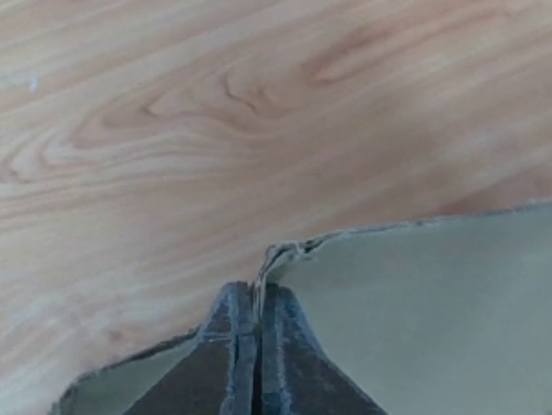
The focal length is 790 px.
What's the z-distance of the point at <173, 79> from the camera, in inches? 15.4 inches
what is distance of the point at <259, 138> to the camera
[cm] 38.8 centimeters
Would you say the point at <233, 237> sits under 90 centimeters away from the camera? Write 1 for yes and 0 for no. 1
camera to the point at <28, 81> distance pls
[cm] 38.5 centimeters
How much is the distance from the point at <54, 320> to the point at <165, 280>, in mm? 55 millimeters
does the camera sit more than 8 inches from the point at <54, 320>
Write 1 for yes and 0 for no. 1
